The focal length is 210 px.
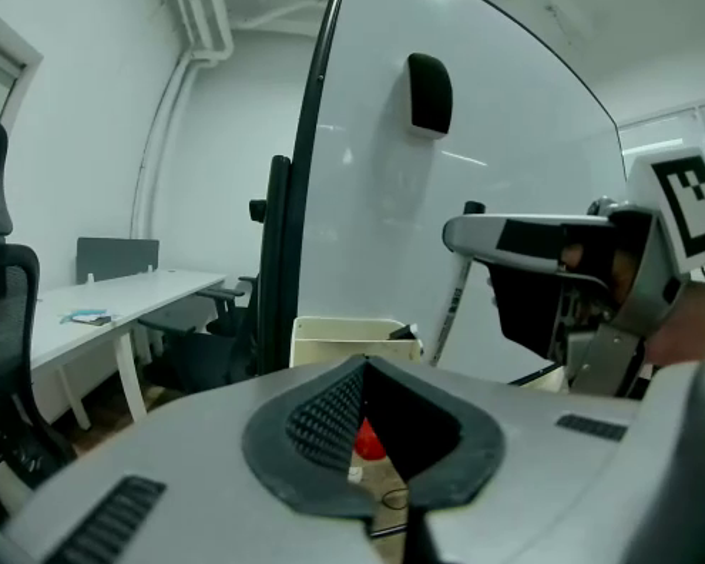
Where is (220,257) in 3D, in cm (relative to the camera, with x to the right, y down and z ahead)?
(-117.1, -19.4, 173.9)

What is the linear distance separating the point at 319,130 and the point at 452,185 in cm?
17.8

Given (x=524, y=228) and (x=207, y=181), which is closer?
(x=524, y=228)

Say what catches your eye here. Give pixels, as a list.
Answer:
- cream tray [333,338]
- marker [452,312]

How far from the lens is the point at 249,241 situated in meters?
1.789

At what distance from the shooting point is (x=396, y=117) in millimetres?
213

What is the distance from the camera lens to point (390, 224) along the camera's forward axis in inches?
9.26

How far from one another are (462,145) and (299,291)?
282 millimetres

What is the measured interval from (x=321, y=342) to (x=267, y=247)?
105 millimetres

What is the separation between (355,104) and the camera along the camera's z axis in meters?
0.202

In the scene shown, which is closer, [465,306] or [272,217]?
[272,217]

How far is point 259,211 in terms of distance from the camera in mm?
201

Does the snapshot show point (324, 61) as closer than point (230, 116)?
Yes

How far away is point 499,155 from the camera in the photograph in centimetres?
25.0

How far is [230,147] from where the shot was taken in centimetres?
156.6

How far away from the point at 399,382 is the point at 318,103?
10.75 inches

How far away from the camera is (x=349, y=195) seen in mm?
221

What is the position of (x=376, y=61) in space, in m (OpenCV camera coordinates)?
(0.029, -0.284, 0.193)
